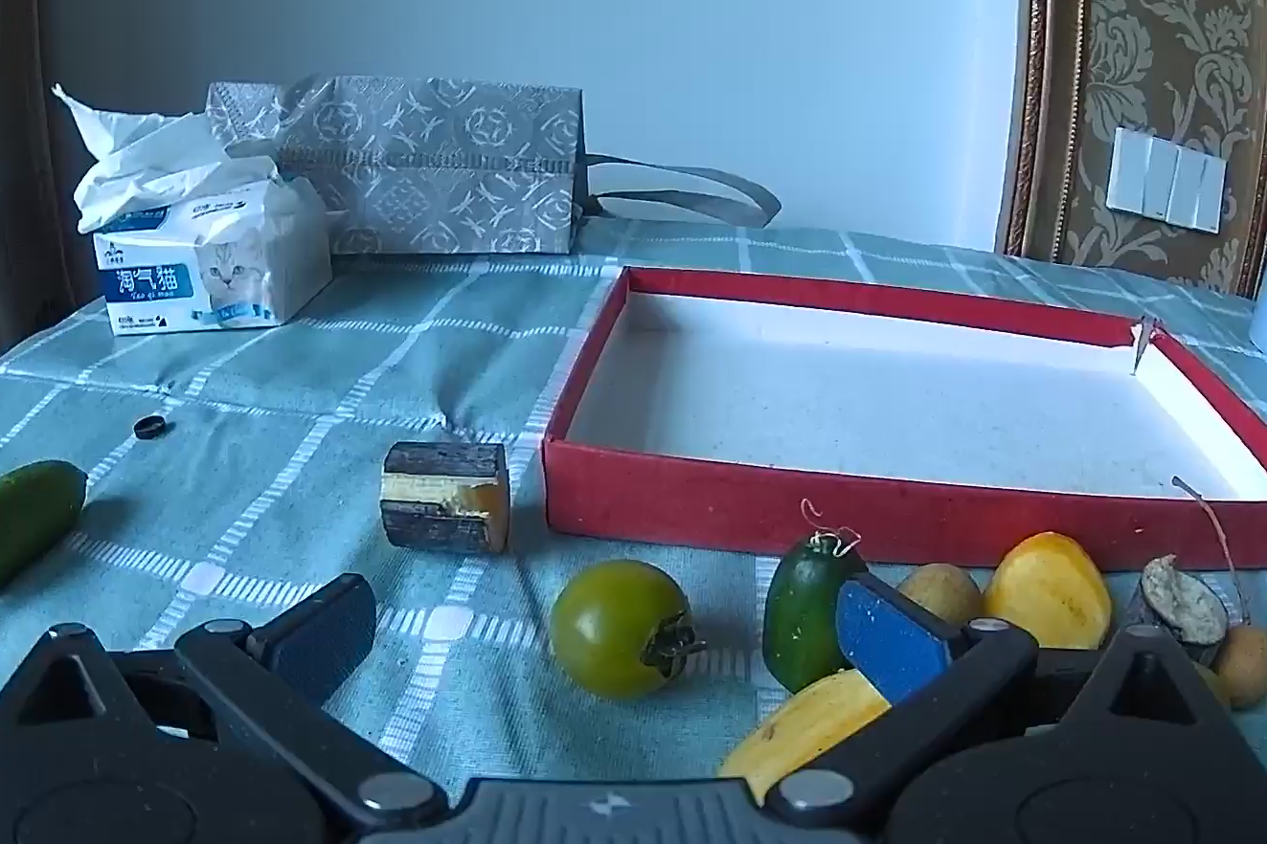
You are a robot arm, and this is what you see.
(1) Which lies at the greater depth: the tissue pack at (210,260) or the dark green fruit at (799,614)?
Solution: the tissue pack
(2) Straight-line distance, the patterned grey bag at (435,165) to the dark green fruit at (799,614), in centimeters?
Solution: 41.7 cm
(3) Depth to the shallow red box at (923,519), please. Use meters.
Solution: 0.200 m
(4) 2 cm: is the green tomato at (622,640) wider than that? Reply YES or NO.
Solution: YES
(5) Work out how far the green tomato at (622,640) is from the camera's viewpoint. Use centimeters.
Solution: 15.9 cm
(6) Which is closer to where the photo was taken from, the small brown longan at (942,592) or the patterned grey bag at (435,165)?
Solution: the small brown longan
